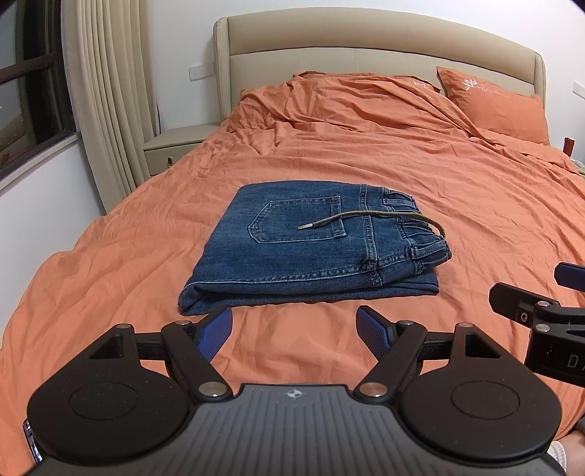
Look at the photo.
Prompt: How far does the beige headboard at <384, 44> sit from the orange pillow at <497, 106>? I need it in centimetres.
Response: 62 centimetres

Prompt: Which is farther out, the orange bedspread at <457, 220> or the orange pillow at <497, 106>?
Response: the orange pillow

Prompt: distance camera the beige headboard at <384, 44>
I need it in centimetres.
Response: 101 centimetres

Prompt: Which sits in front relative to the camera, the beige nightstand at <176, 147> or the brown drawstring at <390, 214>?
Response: the brown drawstring

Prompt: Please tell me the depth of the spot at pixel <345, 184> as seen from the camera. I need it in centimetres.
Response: 49 centimetres

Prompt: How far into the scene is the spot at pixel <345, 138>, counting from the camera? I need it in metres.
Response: 0.78 metres

